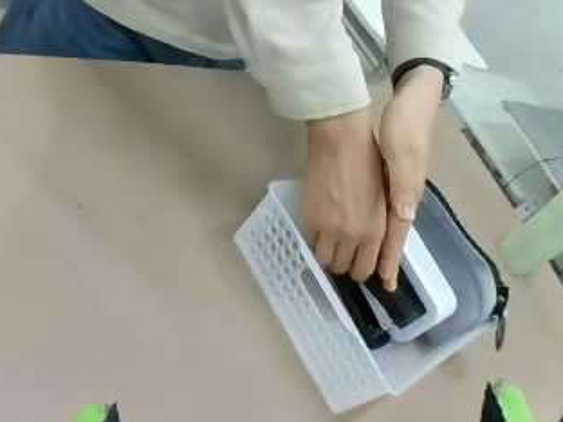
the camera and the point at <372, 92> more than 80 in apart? Nope.
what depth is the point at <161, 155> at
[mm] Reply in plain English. From the viewpoint of this photo, the point at <161, 155> is 620 mm away.
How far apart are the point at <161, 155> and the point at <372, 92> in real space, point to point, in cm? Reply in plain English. The distance from the point at <161, 155> to the point at <372, 92> is 52.0 cm.
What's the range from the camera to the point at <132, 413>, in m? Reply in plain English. The z-distance from the camera to the point at <132, 413> is 0.440 m.
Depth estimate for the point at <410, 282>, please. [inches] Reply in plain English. The distance from the camera to the point at <410, 282> is 26.1 in.
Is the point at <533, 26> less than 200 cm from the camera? Nope.
